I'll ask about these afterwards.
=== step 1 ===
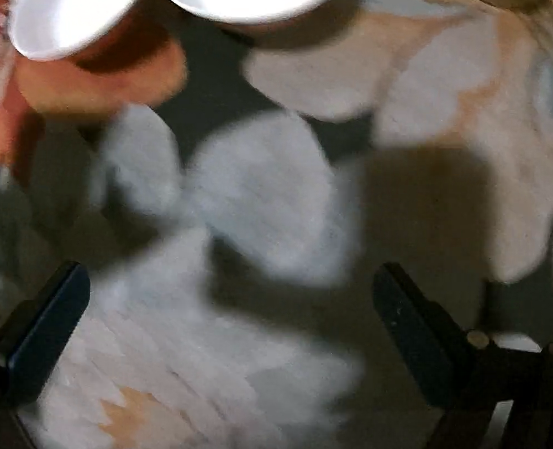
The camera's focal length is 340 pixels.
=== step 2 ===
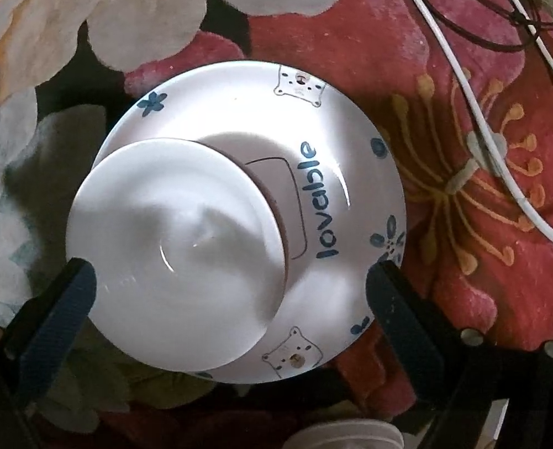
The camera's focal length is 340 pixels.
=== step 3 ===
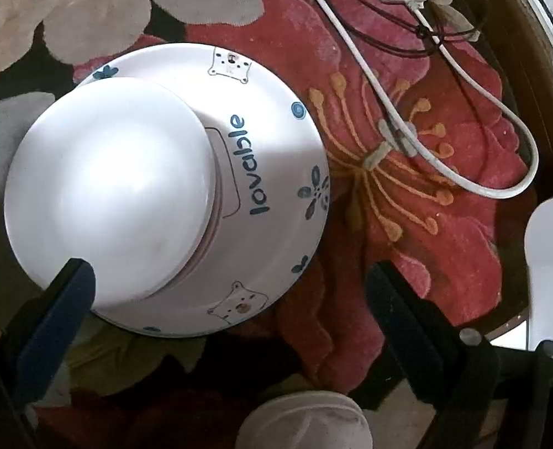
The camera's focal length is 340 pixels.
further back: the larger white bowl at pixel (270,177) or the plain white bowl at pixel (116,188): The larger white bowl.
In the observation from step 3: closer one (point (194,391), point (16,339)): Point (16,339).
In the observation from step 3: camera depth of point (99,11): 237mm.
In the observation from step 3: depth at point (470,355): 72mm.
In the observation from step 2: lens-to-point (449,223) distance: 242mm.
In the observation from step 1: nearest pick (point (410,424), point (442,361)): Point (442,361).
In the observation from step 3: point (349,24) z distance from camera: 308mm.
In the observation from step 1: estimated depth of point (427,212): 176mm.
